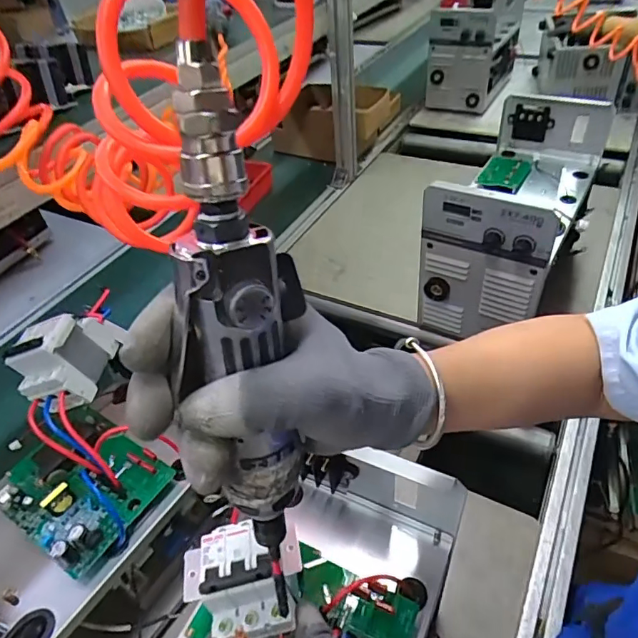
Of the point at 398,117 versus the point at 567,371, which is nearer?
the point at 567,371

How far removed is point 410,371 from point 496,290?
518 mm

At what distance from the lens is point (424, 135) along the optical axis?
1.489m

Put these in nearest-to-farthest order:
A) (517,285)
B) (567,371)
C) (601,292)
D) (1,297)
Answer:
(567,371) < (517,285) < (601,292) < (1,297)

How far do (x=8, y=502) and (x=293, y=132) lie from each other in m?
1.160

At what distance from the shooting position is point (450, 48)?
4.796ft

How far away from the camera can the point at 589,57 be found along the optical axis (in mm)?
1368

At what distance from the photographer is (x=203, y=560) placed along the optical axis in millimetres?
339

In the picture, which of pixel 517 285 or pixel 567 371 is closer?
pixel 567 371

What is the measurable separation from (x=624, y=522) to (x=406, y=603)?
0.798 m

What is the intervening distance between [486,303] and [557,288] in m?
0.268

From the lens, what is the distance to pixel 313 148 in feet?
4.587

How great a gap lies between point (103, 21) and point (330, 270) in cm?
80.3

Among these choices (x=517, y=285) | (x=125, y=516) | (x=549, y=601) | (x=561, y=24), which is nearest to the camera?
(x=125, y=516)

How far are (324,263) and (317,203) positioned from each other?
1.147ft

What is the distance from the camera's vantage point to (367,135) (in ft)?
4.336

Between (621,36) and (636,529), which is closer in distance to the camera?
(636,529)

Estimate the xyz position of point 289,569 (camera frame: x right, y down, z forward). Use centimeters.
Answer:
(-2.0, 16.8, 33.1)

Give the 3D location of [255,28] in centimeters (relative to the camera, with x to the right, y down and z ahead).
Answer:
(-3.0, -13.6, 23.2)

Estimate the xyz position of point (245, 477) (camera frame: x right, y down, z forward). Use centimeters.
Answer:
(-3.4, 7.3, 22.9)

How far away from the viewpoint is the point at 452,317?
2.616 ft

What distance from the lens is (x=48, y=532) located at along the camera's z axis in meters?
0.446

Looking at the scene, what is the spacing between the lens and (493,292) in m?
0.730
